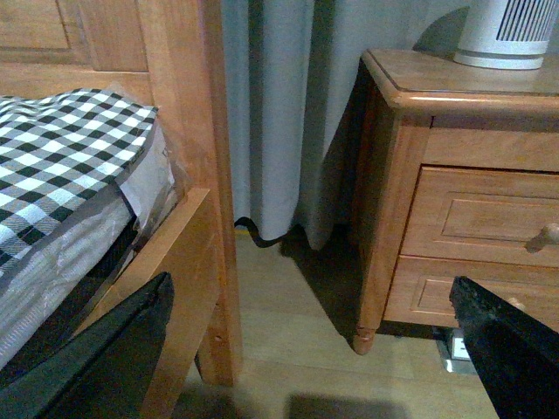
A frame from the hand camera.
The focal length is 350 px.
Q1. Which one is more in the foreground, point (377,51) or point (425,195)?
[1] point (377,51)
[2] point (425,195)
A1. [2]

Q2. Are the camera and point (511,152) separated by more than 20cm?
[1] Yes
[2] No
A2. [1]

Q3. What's the distance from my viewpoint to point (447,261)?
[1] 74.5cm
[2] 50.0cm
A3. [2]

